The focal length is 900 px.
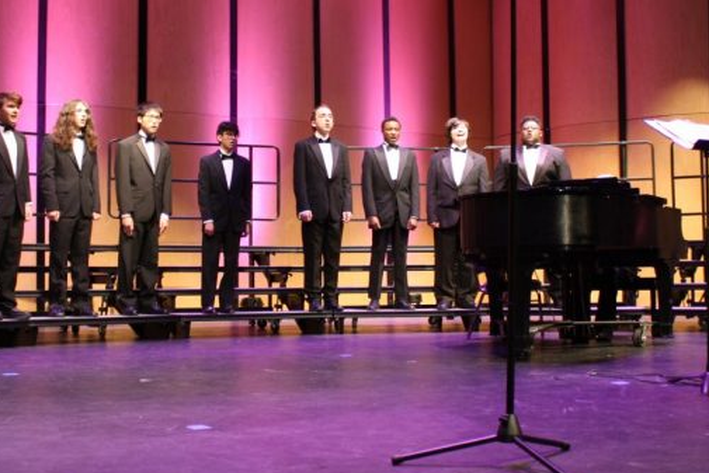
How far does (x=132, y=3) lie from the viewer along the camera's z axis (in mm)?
9038

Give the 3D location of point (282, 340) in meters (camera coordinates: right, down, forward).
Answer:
(-0.47, 0.68, 5.94)

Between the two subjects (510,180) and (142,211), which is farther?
(142,211)

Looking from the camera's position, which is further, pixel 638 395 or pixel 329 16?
pixel 329 16

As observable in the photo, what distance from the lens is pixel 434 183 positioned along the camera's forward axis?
669cm

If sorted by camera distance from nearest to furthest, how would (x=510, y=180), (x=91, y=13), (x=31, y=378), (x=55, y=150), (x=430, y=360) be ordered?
(x=510, y=180)
(x=31, y=378)
(x=430, y=360)
(x=55, y=150)
(x=91, y=13)

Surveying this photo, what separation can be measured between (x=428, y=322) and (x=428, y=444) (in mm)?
4927

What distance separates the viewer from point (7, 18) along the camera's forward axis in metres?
8.45

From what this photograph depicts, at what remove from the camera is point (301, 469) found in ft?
7.00

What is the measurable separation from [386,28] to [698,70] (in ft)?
11.2

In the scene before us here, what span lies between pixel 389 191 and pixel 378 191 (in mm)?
84

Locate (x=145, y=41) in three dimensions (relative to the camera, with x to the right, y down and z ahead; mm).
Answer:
(-2129, -1985, 9095)

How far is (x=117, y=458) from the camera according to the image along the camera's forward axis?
226 cm

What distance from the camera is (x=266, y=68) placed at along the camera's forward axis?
965 cm

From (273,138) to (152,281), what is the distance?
3.65m

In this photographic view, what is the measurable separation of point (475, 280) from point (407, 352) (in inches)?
69.5

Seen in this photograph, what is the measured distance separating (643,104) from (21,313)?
6.59 meters

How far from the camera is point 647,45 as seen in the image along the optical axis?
9.41 m

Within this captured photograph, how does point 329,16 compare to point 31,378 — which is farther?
point 329,16

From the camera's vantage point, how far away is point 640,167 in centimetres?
933

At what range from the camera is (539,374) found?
13.2 ft

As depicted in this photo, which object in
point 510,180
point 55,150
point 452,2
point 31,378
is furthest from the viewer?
point 452,2

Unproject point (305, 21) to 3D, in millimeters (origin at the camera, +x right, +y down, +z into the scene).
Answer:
(-543, -2365, 9887)
